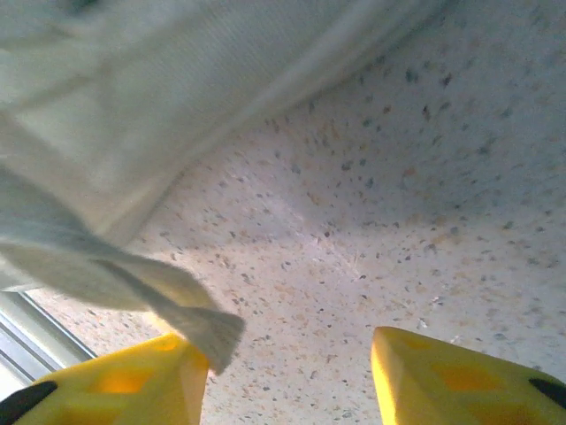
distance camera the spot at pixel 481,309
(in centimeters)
12.5
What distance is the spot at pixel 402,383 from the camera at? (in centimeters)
7.1
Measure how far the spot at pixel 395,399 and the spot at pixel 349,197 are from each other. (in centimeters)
6.9
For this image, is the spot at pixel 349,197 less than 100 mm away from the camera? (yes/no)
No.
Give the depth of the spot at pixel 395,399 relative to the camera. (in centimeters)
7.5
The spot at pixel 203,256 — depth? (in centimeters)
15.7
